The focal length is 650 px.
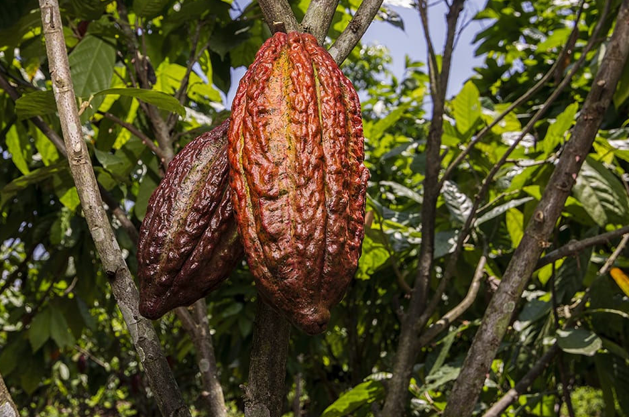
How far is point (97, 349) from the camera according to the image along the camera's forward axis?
491cm

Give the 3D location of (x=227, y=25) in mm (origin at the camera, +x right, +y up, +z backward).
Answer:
(-192, 405, -1418)

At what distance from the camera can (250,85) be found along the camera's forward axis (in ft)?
2.20

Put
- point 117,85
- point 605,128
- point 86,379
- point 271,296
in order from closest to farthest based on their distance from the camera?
point 271,296 → point 117,85 → point 605,128 → point 86,379

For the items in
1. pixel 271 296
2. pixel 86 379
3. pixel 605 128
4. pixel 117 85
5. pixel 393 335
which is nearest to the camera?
pixel 271 296

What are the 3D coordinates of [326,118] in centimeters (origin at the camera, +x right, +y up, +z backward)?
(1, 9, -66)

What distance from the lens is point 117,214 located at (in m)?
1.18

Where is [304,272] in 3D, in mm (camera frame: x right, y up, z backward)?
(-10, -59, -602)

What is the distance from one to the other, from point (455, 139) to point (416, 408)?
0.75 meters

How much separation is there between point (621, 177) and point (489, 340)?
3.70ft

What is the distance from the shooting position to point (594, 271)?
193 cm

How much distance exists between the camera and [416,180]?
2736 mm

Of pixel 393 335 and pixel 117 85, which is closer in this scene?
pixel 117 85

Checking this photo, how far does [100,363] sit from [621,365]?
328cm

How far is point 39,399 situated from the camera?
5.50m

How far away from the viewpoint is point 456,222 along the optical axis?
1863 mm

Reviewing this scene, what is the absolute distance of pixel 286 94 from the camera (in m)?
0.65

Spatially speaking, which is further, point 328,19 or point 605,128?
point 605,128

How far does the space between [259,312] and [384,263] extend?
39.5 inches

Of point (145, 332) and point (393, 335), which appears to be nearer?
point (145, 332)

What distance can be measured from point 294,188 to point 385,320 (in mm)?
2363

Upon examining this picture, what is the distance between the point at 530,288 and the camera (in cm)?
225

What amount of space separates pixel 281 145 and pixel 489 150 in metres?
1.39
